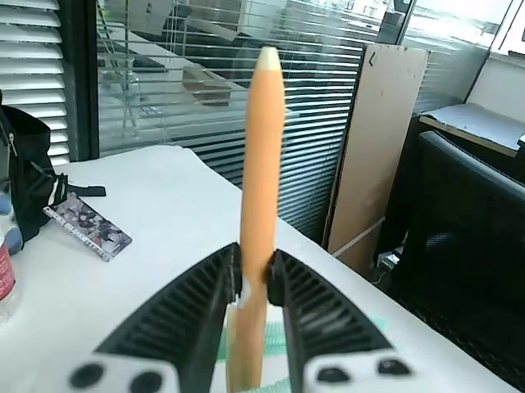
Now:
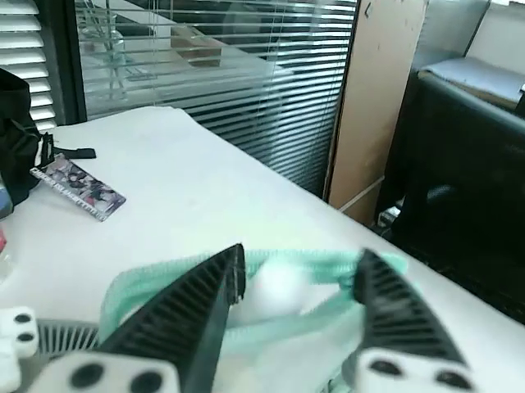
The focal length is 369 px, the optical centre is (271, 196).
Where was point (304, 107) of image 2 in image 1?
[308, 148]
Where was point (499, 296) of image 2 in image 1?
[497, 351]
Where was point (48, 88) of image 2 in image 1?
[65, 125]
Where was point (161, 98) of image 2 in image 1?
[171, 136]
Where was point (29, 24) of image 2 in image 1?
[52, 68]
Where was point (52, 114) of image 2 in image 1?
[67, 150]
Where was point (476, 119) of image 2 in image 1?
[474, 179]
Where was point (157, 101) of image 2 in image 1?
[167, 138]
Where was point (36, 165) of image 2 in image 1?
[49, 204]
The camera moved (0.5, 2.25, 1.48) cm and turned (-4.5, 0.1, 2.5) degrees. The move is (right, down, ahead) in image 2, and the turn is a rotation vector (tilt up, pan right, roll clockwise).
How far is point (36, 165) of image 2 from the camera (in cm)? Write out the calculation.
Match in image 1: (49, 204)
Lens distortion: small
Without the rotation = (49, 204) rotated by (4.5, -0.1, -2.5) degrees = (48, 185)
Parallax in y = 185 - 165 = 20 px
Pixels from centre = 185 - 196 = -11 px
Depth = (focal length × move down - pixels from centre × move ahead) / parallax = (369 × 2.25 - (-11) × 1.48) / 20 = (830.25 - (-16.28)) / 20 = 846.53 / 20 = 42.3 cm
